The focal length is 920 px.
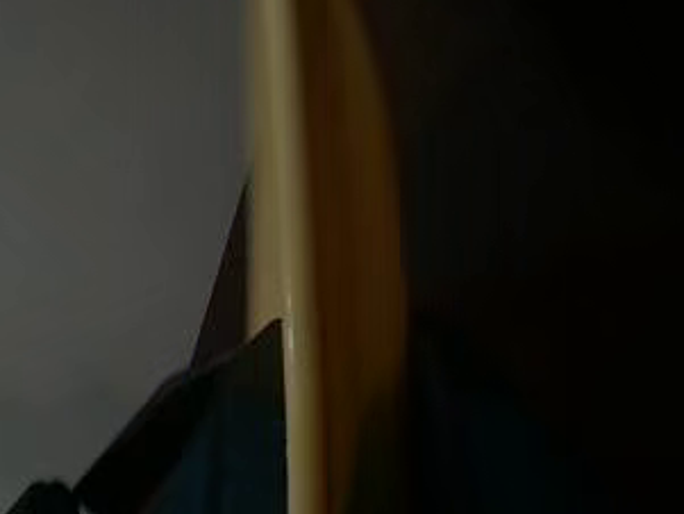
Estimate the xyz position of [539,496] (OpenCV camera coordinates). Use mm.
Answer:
(16, 20, 80)

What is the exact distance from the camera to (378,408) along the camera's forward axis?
0.282 feet

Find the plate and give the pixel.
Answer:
(278, 262)

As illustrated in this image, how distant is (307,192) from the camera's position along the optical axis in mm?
79

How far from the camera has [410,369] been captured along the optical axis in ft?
0.313

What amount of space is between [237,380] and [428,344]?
22mm

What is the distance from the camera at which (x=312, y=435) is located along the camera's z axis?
0.073 meters

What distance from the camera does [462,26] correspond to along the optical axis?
0.939 feet

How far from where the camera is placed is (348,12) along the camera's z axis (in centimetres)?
11.0

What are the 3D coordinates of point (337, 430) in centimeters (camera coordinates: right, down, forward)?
(0.0, 1.4, 7.6)

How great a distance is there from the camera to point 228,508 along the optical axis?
0.076 metres

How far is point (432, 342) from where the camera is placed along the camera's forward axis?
0.100 meters
